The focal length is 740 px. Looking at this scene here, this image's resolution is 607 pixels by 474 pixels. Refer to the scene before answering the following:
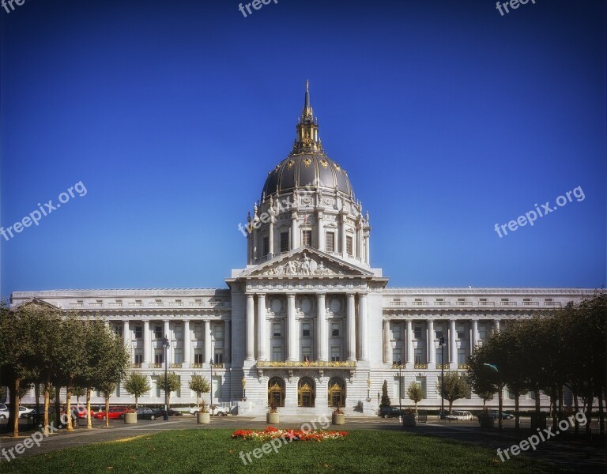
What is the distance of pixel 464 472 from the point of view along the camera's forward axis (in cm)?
3014

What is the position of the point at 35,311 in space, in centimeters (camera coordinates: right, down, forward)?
(-1997, 558, 5541)

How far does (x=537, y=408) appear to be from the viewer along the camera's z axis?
69.6 metres

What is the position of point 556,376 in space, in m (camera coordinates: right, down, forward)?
(18.35, 10.10, 53.75)

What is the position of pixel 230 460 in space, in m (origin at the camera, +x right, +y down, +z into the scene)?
(-3.32, 10.13, 33.66)

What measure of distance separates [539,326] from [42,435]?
1488 inches

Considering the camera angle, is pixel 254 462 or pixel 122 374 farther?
pixel 122 374

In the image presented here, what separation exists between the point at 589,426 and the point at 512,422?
3319cm

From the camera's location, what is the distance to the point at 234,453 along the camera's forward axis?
36031 mm

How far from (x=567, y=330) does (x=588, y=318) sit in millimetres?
3112

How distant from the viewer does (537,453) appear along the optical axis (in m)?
36.9

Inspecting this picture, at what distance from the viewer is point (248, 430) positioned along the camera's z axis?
44.5 m

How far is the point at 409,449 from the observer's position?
38406mm

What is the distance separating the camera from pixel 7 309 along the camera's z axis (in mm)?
53656

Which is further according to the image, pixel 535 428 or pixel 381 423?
pixel 381 423

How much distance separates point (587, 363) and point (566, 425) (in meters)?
7.12

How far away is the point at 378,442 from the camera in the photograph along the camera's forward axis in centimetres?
4247

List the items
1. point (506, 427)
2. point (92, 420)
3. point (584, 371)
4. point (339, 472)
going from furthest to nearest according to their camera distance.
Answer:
point (92, 420)
point (506, 427)
point (584, 371)
point (339, 472)

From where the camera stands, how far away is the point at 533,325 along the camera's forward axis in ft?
200

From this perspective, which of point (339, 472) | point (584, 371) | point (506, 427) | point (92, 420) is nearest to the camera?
point (339, 472)

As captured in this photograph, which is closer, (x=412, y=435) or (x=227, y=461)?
(x=227, y=461)

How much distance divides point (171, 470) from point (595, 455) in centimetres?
2082

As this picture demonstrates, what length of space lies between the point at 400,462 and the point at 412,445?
8342 mm
